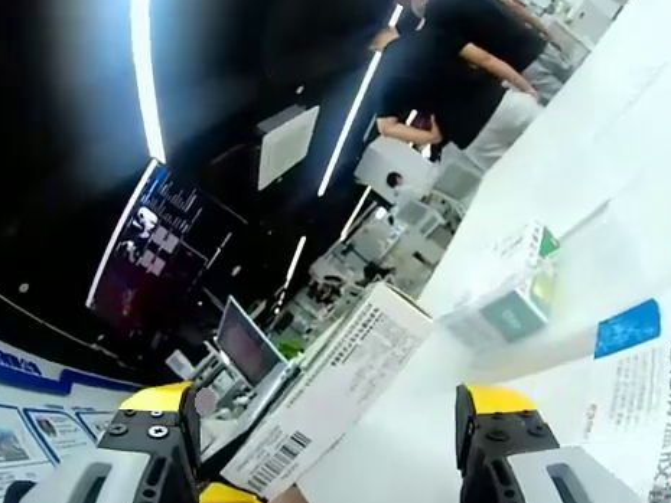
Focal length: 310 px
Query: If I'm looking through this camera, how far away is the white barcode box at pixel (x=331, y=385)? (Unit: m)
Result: 0.118 m.
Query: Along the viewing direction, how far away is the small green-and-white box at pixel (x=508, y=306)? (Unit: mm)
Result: 242 mm.
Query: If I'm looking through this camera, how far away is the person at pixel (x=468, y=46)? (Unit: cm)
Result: 112.7 cm.
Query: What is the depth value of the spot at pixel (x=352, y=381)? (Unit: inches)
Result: 4.7 in.
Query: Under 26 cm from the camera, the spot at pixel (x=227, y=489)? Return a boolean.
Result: True
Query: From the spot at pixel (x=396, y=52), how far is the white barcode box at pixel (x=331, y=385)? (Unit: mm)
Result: 1657 mm.
